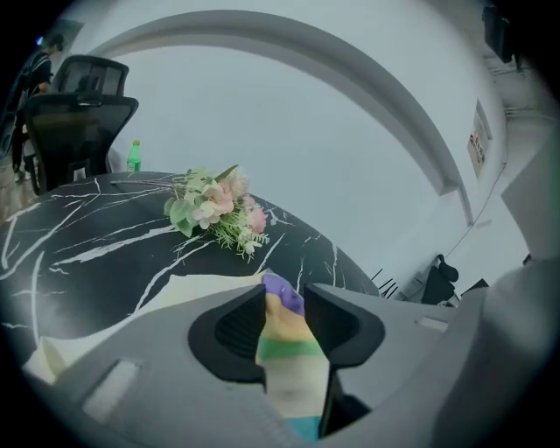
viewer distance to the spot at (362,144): 22.6 inches.
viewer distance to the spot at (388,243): 31.4 inches.
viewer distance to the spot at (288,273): 8.7 inches.
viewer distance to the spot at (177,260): 5.4 inches.
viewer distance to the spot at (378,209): 27.8 inches.
